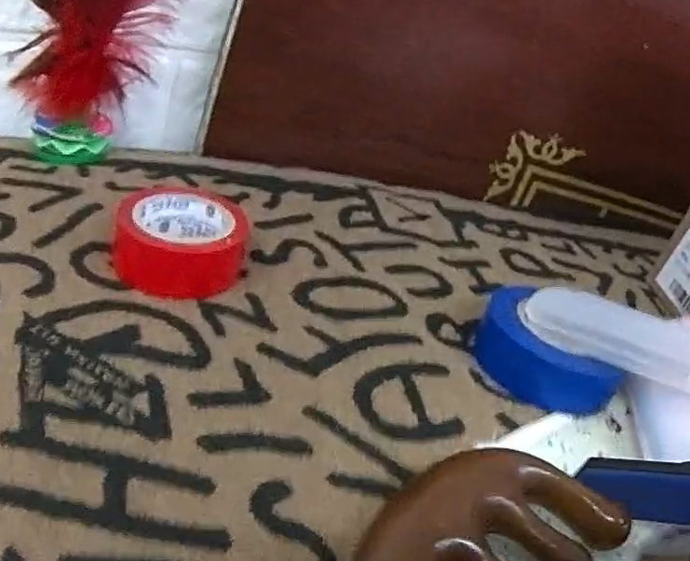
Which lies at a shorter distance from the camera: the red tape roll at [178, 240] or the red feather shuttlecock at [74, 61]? The red tape roll, it seems.
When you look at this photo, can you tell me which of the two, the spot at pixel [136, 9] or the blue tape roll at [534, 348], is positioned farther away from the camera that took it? The spot at pixel [136, 9] is further.
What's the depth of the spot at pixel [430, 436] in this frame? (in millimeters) It's roughly 206 millimeters from the lens.
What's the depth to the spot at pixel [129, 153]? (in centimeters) Maybe 32.4 centimeters.
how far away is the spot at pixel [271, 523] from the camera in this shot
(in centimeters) Close to 16.6 centimeters.
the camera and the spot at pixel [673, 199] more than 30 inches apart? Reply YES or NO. NO
